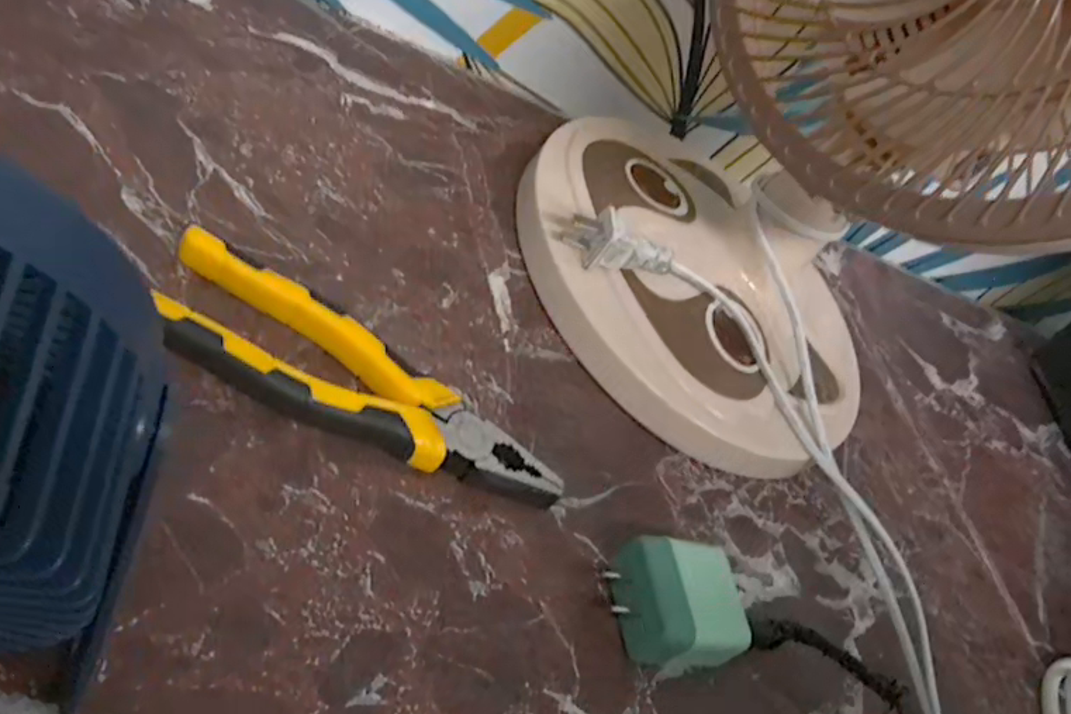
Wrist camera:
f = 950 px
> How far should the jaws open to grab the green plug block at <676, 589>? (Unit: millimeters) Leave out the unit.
49
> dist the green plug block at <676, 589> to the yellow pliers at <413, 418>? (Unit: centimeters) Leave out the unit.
12
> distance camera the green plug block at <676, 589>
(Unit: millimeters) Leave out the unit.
361
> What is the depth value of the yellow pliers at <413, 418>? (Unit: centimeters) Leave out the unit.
36
